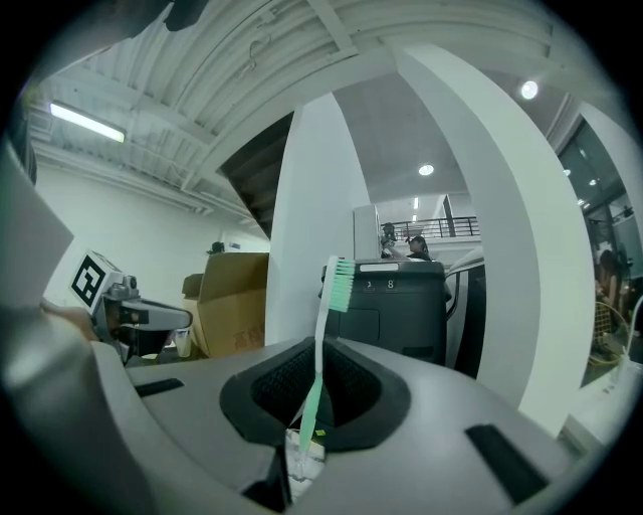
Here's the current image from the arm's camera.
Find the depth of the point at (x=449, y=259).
I'd estimate 4.3 m.
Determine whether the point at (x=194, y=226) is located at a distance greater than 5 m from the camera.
No.
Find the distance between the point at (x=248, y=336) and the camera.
Somewhere near 0.7 m.
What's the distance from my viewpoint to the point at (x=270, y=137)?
Roughly 1.3 m.
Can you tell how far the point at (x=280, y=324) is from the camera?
Its depth is about 0.7 m.
